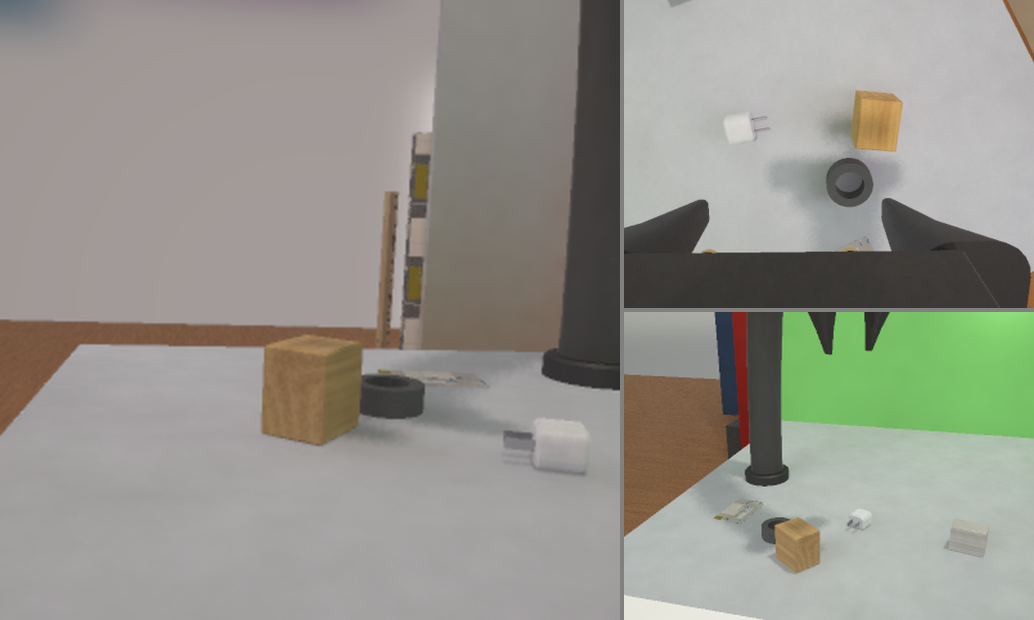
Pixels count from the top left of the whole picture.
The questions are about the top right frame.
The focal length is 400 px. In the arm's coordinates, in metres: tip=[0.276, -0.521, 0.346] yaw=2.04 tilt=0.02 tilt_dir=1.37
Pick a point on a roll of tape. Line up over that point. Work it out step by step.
Roll of tape: at (854, 195)
Spot straight below the gripper: (807, 92)
Error right in the picture ≈ 0.053 m
Error up in the picture ≈ -0.117 m
Picture right, in the arm's axes = (cos(yaw), sin(yaw)) = (cos(2.04), sin(2.04)) = (-0.452, 0.892)
Picture up, in the arm's axes = (-sin(yaw), cos(yaw)) = (-0.892, -0.452)
Move = error right × picture right + error up × picture up = 0.053 × (-0.452, 0.892) + (-0.117) × (-0.892, -0.452) = (0.080, 0.100) m
New position = tip + move = (0.276, -0.521) + (0.080, 0.100) = (0.356, -0.421) m
Distance to move = √(0.080² + 0.100²) = 0.128 m
Lined up already (within 0.02 m)? 0.128 ≥ 0.02, so no
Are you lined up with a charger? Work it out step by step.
Charger: at (741, 127)
Spot straight below the gripper: (807, 92)
Error right in the picture ≈ -0.069 m
Error up in the picture ≈ -0.034 m
Picture right, in the arm's axes = (cos(yaw), sin(yaw)) = (cos(2.04), sin(2.04)) = (-0.452, 0.892)
Picture up, in the arm's axes = (-sin(yaw), cos(yaw)) = (-0.892, -0.452)
Move = error right × picture right + error up × picture up = -0.069 × (-0.452, 0.892) + (-0.034) × (-0.892, -0.452) = (0.062, -0.046) m
New position = tip + move = (0.276, -0.521) + (0.062, -0.046) = (0.338, -0.567) m
Distance to move = √(0.062² + (-0.046)²) = 0.077 m
Lined up (within 0.02 m)? 0.077 ≥ 0.02, so no
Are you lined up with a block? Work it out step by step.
Block: at (875, 121)
Spot straight below the gripper: (807, 92)
Error right in the picture ≈ 0.067 m
Error up in the picture ≈ -0.020 m
Picture right, in the arm's axes = (cos(yaw), sin(yaw)) = (cos(2.04), sin(2.04)) = (-0.452, 0.892)
Picture up, in the arm's axes = (-sin(yaw), cos(yaw)) = (-0.892, -0.452)
Move = error right × picture right + error up × picture up = 0.067 × (-0.452, 0.892) + (-0.020) × (-0.892, -0.452) = (-0.012, 0.069) m
New position = tip + move = (0.276, -0.521) + (-0.012, 0.069) = (0.264, -0.452) m
Distance to move = √((-0.012)² + 0.069²) = 0.070 m
Lined up (within 0.02 m)? 0.070 ≥ 0.02, so no
